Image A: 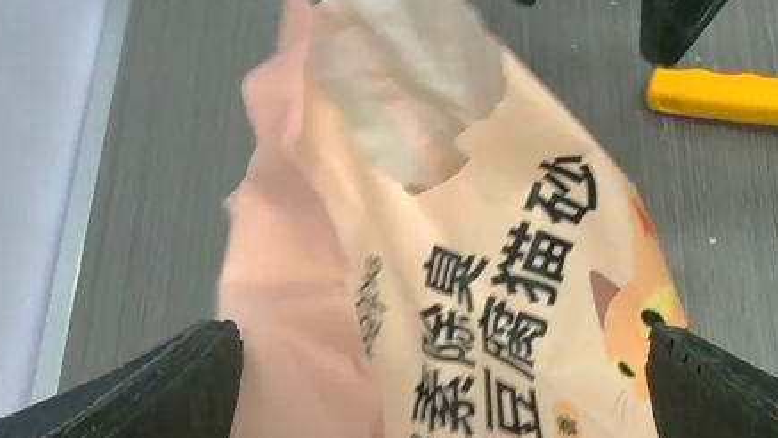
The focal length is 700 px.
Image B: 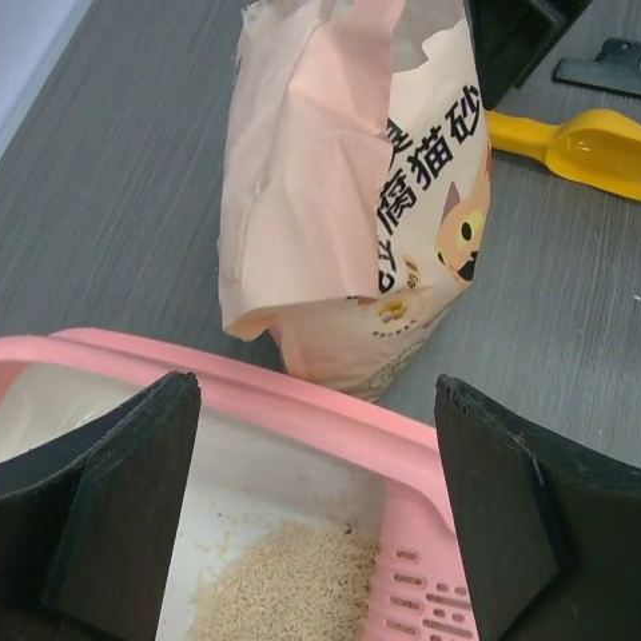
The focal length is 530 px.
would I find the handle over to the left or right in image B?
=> right
